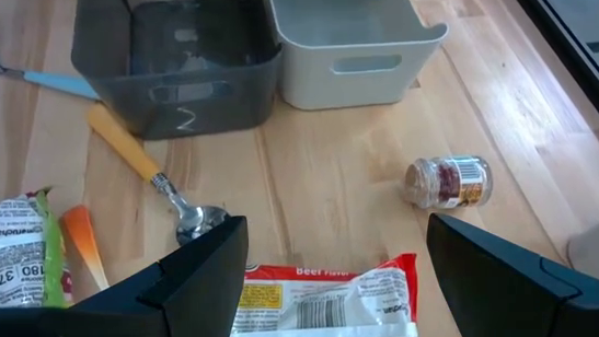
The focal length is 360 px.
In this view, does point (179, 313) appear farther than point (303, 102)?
No

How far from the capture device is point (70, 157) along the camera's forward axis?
0.948ft

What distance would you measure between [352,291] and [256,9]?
28.7 cm

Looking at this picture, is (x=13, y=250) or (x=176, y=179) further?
(x=176, y=179)

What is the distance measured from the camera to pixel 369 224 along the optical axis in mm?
279

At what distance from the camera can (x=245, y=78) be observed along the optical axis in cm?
25.6

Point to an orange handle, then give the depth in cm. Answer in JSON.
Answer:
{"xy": [151, 170], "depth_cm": 28.2}

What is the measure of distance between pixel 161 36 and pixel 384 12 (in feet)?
0.778

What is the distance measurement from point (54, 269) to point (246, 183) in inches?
5.41

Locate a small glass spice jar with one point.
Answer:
(448, 182)

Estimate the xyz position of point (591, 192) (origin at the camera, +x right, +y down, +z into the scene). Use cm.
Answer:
(26.6, 2.1, 31.0)

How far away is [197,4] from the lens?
0.390 m

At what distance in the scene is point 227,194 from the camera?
0.930 ft

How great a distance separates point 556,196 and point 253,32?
0.329 metres

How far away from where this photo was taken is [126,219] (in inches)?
10.51

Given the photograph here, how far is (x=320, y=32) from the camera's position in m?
0.380

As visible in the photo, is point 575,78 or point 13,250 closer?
point 13,250

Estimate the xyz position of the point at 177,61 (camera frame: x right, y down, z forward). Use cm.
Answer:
(-11.6, -10.2, 34.8)

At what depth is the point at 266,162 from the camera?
0.986ft
